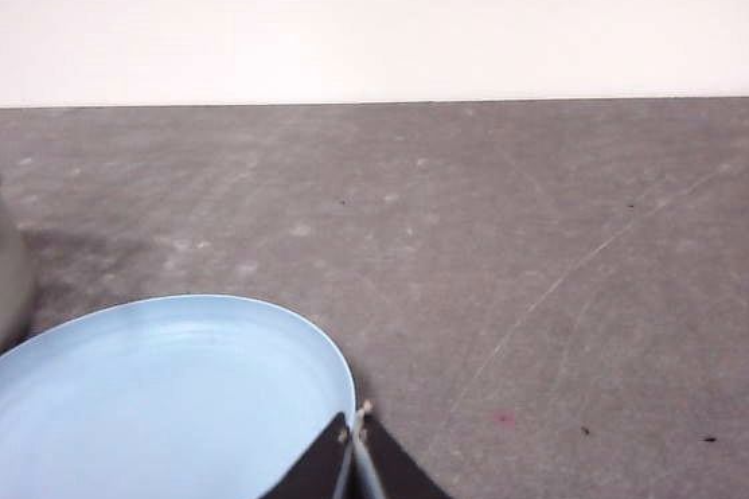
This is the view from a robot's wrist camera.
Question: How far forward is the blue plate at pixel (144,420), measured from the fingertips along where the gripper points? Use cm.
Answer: 15.2 centimeters.

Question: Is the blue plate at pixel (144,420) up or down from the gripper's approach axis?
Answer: You'd move down.

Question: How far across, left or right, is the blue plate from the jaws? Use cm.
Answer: For the blue plate: 10.5 centimeters left.

